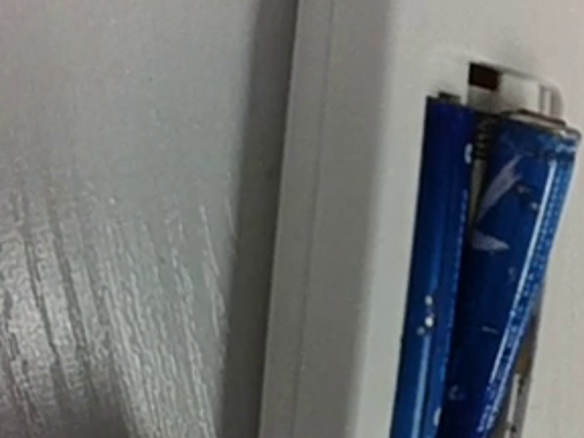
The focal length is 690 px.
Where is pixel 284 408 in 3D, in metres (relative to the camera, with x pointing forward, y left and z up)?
(0.079, 0.001, -0.022)

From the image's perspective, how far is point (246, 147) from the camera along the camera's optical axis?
8.3 cm

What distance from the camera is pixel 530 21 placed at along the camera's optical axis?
0.080m

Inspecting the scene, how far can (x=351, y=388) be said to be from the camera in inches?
2.80

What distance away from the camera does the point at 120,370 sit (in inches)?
3.03

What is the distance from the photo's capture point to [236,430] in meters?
0.086

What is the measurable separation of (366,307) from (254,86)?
3.1 centimetres

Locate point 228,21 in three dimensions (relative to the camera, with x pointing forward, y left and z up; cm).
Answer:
(8.0, 0.8, 2.4)

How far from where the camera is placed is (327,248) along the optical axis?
0.074 meters

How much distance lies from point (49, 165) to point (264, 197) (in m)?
0.027

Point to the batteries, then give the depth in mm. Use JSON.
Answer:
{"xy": [483, 288], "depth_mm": 78}

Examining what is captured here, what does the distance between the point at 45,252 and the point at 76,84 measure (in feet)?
0.060

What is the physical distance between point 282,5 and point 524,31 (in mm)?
30

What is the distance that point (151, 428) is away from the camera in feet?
0.262

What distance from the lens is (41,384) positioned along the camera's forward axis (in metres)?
0.072
